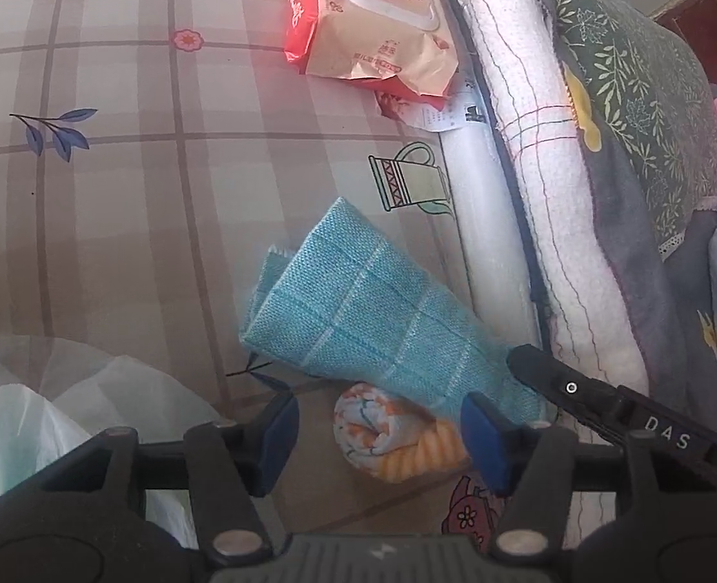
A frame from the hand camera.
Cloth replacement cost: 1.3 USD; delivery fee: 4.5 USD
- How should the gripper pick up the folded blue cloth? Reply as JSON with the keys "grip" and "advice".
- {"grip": "gentle pinch", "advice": "Close the fingers on several layers of the fabric and lift slowly so it stays folded."}
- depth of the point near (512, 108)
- approximately 11.9 in
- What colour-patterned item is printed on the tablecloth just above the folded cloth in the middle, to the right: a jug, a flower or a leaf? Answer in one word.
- Jug
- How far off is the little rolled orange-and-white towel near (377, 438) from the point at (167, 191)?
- approximately 6.3 in
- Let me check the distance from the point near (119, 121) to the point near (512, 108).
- approximately 9.8 in
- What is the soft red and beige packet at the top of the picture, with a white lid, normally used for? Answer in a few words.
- Holding wipes or tissues
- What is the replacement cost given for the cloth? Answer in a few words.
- 1.3 USD
